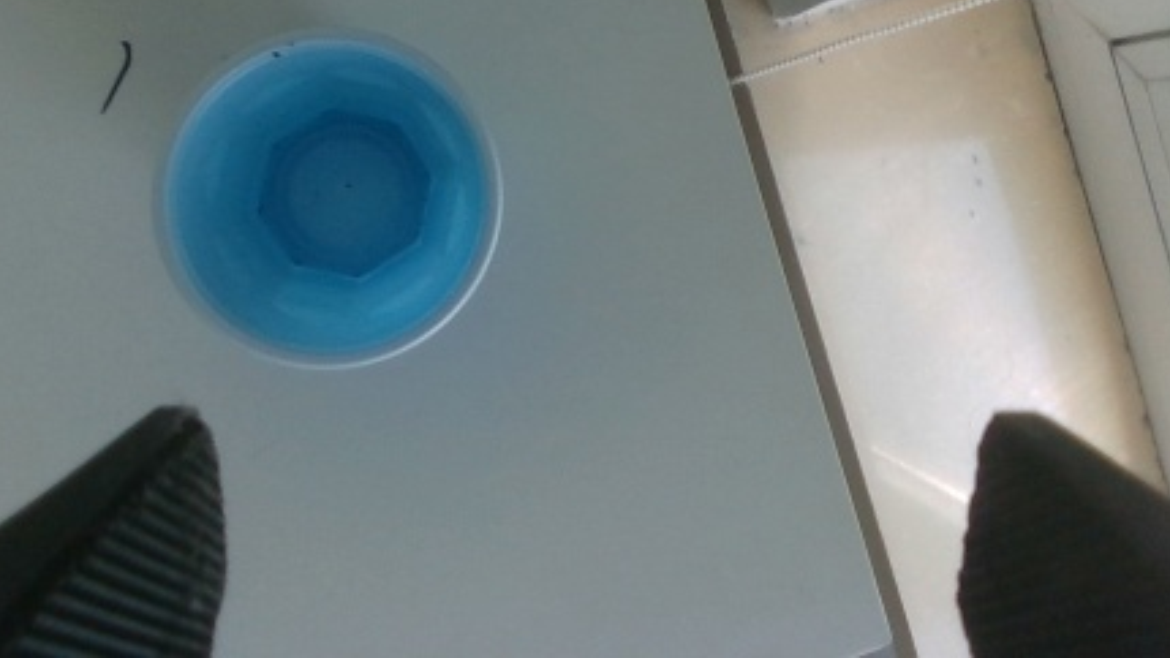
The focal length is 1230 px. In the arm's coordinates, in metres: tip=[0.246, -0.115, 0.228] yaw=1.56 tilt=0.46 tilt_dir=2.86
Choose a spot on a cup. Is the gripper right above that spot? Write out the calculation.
Cup: at (330, 197)
Spot straight below the gripper: (450, 364)
Offset right in the image: about -0.034 m
Offset up in the image: about 0.047 m
Image right, in the arm's axes = (cos(yaw), sin(yaw)) = (cos(1.56), sin(1.56)) = (0.011, 1.000)
Image up, in the arm's axes = (-sin(yaw), cos(yaw)) = (-1.000, 0.011)
Move = offset right * image right + offset up * image up = -0.034 * (0.011, 1.000) + 0.047 * (-1.000, 0.011) = (-0.047, -0.033) m
Target = tip + move = (0.246, -0.115) + (-0.047, -0.033) = (0.199, -0.148) m
Length of the move = sqrt((-0.047)^2 + (-0.033)^2) = 0.057 m
Lined up (within 0.02 m)? 0.057 >= 0.02, so no
